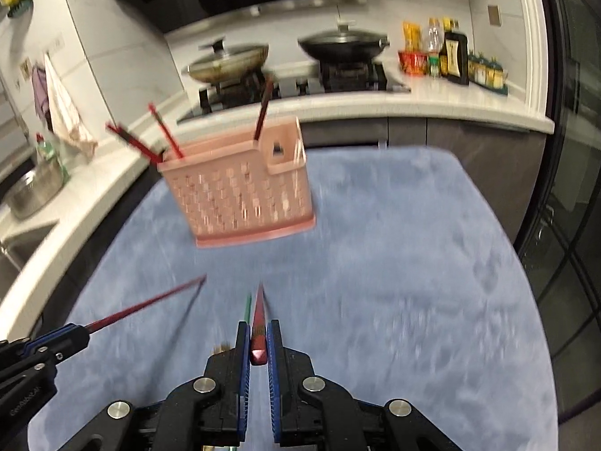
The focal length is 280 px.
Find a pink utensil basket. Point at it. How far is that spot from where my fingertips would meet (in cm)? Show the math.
Where the fingertips would meet: pixel (262, 339), depth ≈ 12.9 cm
Pink utensil basket: pixel (239, 190), depth ≈ 34.8 cm
Ahead = object depth - fingertip depth = 34.8 - 12.9 = 21.9 cm
Right of the fingertips ≈ -2.7 cm
Down from the fingertips ≈ -12.8 cm
Distance = √(ahead² + right² + down²) = √(21.9² + (-2.7)² + (-12.8)²) = 25.5 cm
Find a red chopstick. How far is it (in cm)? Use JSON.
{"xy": [179, 152], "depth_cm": 36.4}
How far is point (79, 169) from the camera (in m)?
0.846
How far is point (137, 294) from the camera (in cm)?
39.5
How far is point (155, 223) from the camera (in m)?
0.516
